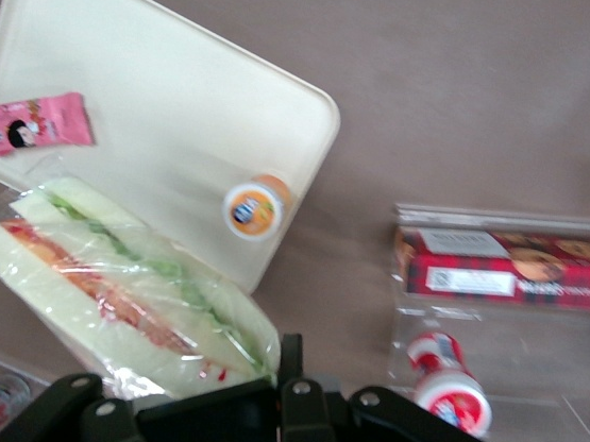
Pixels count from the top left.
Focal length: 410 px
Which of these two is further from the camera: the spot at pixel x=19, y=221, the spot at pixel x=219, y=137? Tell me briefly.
The spot at pixel x=219, y=137 is deeper.

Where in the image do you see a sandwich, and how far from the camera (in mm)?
x=119, y=290, 162 mm

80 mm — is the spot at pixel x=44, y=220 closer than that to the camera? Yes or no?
No.

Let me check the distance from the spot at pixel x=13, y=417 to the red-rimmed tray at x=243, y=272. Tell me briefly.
I don't see the red-rimmed tray anywhere in the frame.

